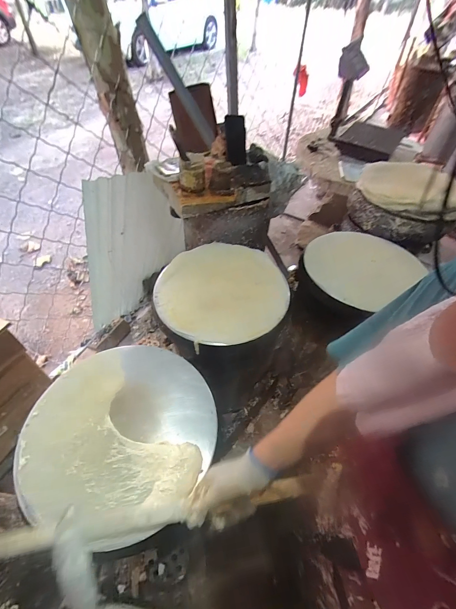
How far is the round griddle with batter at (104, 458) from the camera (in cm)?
57.6
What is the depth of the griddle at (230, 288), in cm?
82.2
